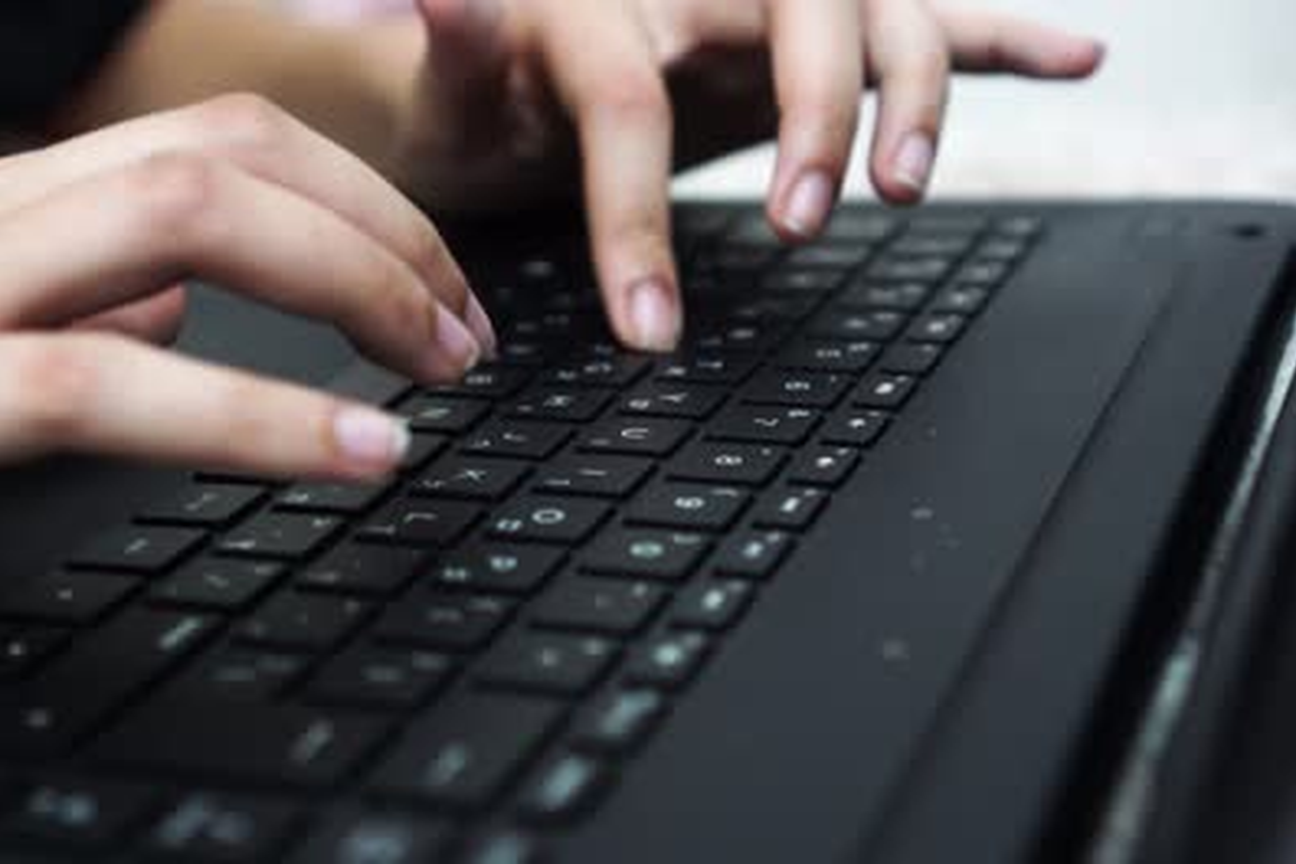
Along the viewing direction, how far away is the spot at pixel (1009, 580)?
A: 31 centimeters
B: 7 centimeters
C: 15 centimeters
-> A: 31 centimeters
How far off is the black key located at (247, 744) from whoever took this picture?
A: 42 centimeters
B: 29 centimeters
C: 19 centimeters
D: 62 centimeters
-> B: 29 centimeters
Please tell me whether the spot at pixel (394, 505) or the spot at pixel (525, 669) is farther from the camera.
A: the spot at pixel (525, 669)
B: the spot at pixel (394, 505)
-> B: the spot at pixel (394, 505)
Where along the depth axis is the keyboard key located at (466, 751), counting from the camera?
A: 20 centimeters
B: 28 centimeters
-> B: 28 centimeters
Camera-to-spot at pixel (1006, 554) range?
A: 32 centimeters
B: 70 centimeters
C: 15 centimeters
D: 153 centimeters
-> A: 32 centimeters
